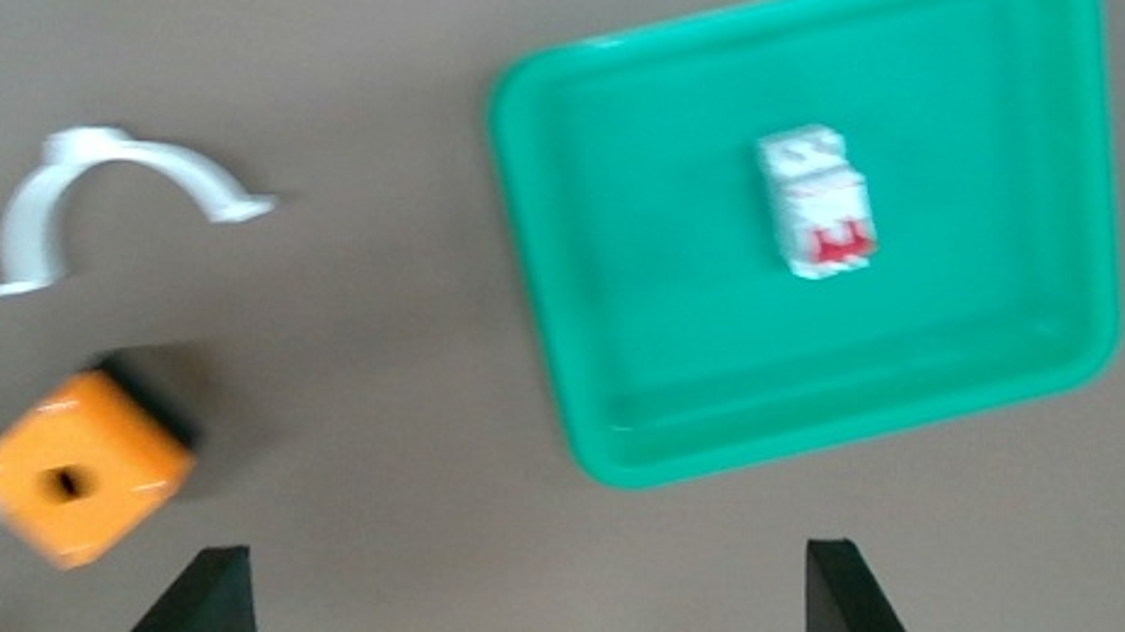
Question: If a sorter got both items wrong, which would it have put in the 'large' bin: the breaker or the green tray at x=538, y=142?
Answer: the breaker

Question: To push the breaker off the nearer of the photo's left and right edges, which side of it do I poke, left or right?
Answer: left

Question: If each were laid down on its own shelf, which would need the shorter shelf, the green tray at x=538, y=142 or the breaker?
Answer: the breaker

